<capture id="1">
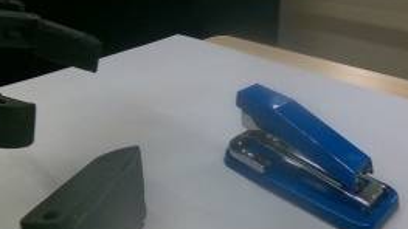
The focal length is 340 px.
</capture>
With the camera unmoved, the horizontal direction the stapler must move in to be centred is left.
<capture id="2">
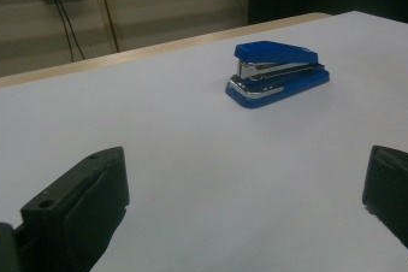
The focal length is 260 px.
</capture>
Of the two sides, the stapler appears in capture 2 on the right.
